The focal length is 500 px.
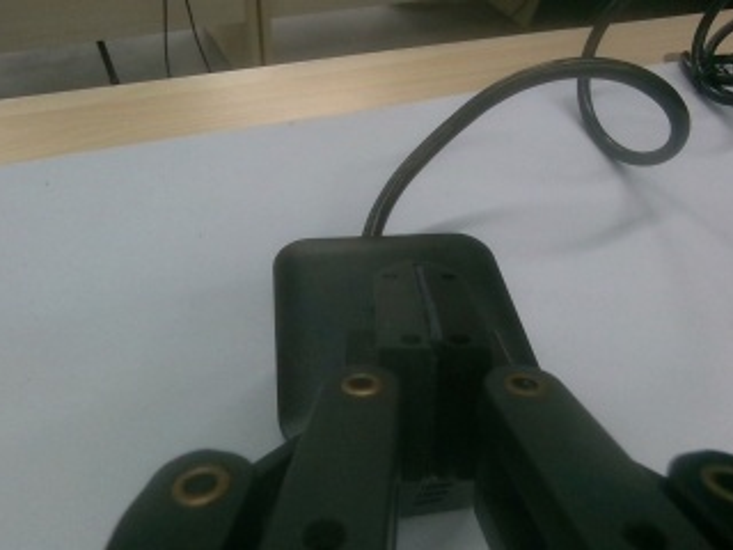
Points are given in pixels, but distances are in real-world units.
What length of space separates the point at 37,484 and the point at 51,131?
0.683ft

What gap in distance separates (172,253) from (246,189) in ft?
0.15

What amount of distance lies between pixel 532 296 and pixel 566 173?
0.09m

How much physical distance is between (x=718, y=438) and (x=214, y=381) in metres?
0.17

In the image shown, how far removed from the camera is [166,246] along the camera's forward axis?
201 millimetres

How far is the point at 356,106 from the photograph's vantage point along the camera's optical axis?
1.031 feet

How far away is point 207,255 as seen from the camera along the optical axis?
0.20 meters

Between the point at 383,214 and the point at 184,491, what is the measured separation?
14.2 cm

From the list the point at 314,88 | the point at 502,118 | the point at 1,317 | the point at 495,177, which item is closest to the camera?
the point at 1,317

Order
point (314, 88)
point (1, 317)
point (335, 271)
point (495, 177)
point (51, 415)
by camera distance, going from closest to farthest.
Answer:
1. point (335, 271)
2. point (51, 415)
3. point (1, 317)
4. point (495, 177)
5. point (314, 88)

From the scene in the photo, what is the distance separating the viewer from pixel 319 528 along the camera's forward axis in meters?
0.05

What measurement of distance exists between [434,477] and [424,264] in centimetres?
4.5

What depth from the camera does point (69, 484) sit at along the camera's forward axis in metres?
0.14

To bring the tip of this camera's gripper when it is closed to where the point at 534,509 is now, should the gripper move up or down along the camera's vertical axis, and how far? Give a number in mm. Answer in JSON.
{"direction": "down", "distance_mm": 20}

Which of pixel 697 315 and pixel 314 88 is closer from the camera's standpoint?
pixel 697 315

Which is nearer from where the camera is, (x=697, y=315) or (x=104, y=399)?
(x=104, y=399)

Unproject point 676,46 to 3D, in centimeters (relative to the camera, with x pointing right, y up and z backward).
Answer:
(25.5, 18.7, -40.5)

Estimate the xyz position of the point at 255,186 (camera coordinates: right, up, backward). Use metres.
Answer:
(-0.051, 0.040, -0.228)

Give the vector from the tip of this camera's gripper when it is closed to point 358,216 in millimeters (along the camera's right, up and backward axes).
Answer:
(-13, 34, -108)

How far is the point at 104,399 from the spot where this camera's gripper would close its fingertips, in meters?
0.11

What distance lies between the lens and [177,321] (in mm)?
180

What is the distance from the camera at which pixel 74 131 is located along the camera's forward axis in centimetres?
27.5

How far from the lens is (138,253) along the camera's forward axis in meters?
0.20

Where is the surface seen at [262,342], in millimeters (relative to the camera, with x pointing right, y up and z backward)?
(-37, -24, -177)

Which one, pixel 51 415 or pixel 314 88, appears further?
pixel 314 88

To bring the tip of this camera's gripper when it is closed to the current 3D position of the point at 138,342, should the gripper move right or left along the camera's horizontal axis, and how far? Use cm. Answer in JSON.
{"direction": "left", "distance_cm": 8.9}

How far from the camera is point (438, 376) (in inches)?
3.14
